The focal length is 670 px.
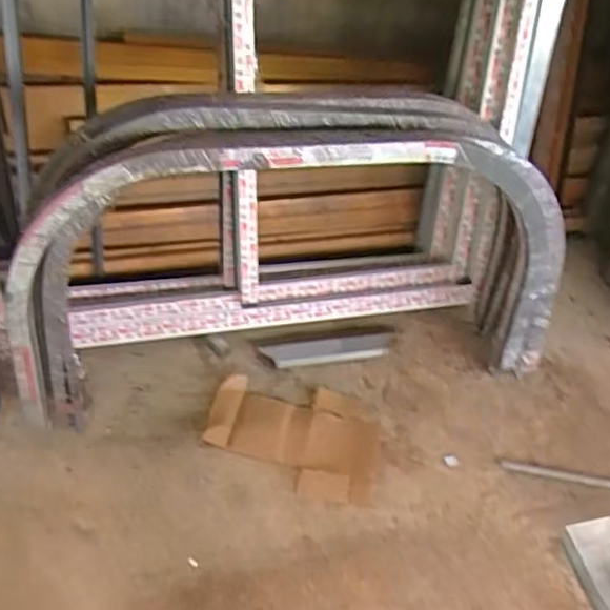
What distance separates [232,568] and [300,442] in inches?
13.98

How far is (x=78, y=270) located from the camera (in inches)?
76.33

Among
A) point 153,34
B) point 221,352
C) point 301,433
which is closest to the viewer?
point 301,433

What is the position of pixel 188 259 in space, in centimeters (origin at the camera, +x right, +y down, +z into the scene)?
(-36.1, -14.2, 205.7)

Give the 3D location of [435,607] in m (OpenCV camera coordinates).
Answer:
(0.287, 0.664, 1.480)

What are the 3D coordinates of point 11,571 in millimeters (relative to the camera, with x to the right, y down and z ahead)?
(-621, 563, 1397)

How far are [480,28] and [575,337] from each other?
97.4 cm

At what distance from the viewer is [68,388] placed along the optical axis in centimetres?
158.4

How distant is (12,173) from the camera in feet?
6.58

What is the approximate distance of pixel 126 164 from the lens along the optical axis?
128.3cm

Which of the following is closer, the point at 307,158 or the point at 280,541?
the point at 307,158

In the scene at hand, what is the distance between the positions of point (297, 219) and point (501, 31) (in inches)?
33.29

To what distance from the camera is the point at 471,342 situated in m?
2.07

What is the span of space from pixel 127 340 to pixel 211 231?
455mm

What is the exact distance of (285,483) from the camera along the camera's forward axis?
1627 mm

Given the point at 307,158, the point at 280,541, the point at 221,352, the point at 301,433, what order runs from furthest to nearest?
the point at 221,352
the point at 301,433
the point at 280,541
the point at 307,158

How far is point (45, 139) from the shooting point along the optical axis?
210.3cm

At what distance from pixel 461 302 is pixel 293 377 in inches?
22.67

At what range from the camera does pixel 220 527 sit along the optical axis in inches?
60.45

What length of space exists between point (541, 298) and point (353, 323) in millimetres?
523

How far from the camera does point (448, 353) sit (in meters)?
2.00

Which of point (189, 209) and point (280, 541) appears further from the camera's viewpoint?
point (189, 209)
